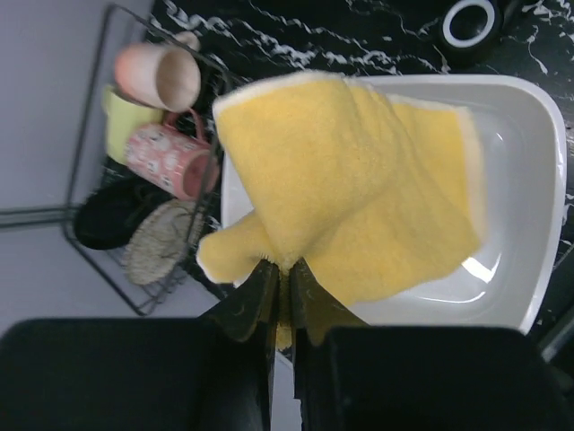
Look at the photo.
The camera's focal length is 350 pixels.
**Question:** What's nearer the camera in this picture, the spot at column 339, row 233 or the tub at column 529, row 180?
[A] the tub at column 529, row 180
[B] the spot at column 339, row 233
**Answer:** B

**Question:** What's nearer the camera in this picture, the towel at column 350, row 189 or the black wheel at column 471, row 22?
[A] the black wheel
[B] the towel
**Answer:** B

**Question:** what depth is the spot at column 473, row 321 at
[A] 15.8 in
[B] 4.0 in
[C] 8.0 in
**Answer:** A

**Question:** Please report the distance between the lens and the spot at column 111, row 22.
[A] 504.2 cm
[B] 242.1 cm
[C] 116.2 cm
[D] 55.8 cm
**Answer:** D

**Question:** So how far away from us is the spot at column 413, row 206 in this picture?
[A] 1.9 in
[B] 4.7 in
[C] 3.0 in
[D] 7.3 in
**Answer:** D

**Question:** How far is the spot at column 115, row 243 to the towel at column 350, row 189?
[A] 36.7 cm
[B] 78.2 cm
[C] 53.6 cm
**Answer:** C

